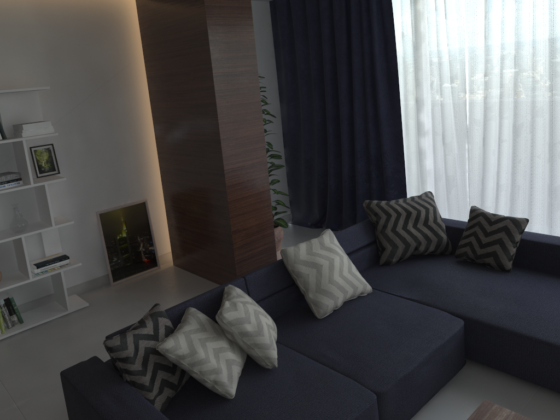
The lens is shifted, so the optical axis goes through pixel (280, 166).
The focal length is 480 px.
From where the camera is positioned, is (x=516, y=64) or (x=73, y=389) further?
(x=516, y=64)

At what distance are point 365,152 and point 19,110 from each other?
122 inches

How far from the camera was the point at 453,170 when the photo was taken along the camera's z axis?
425 cm

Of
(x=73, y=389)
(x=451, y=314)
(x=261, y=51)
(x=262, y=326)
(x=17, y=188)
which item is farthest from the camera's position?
(x=261, y=51)

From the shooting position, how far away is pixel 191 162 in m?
4.15

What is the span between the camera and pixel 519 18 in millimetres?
3572

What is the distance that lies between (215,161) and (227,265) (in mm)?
890

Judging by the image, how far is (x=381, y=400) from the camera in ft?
7.19

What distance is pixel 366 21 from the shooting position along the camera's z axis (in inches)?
178

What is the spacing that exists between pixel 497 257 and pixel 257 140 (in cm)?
200

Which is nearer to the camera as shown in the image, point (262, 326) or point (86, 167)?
point (262, 326)

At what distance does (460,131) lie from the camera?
4.12 metres

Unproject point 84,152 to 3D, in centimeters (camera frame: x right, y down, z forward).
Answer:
(-171, -12, 422)

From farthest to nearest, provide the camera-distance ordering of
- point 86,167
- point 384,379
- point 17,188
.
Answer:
point 86,167
point 17,188
point 384,379

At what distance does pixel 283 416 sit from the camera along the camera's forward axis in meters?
2.04

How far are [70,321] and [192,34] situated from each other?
96.2 inches

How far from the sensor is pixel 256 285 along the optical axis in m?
2.84

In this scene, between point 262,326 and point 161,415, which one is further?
point 262,326

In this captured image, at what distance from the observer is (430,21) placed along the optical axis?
4118 mm

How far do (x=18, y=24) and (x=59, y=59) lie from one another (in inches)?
15.5

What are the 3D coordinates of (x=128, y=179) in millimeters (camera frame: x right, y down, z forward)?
(-1417, 114, 4511)

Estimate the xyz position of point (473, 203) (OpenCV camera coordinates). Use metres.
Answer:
(1.67, 0.31, 4.17)

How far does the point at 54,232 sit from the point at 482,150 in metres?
3.63
